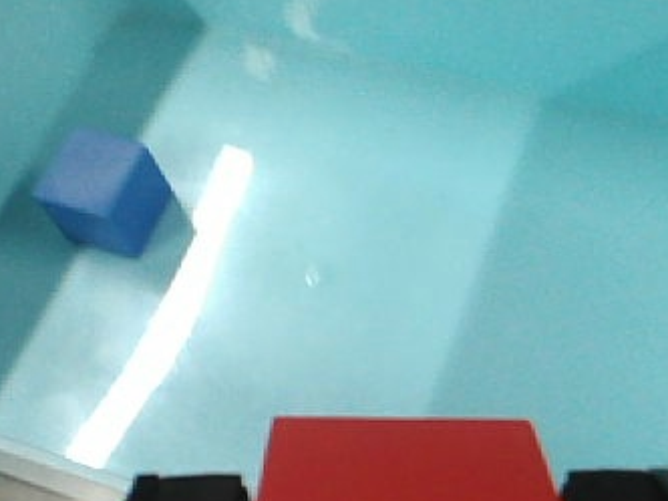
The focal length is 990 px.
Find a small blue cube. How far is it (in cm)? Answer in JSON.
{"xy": [103, 188], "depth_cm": 38.1}
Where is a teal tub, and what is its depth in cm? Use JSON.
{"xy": [473, 127], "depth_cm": 42.2}
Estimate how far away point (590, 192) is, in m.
0.40
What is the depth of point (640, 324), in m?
0.37
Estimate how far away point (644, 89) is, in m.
0.40
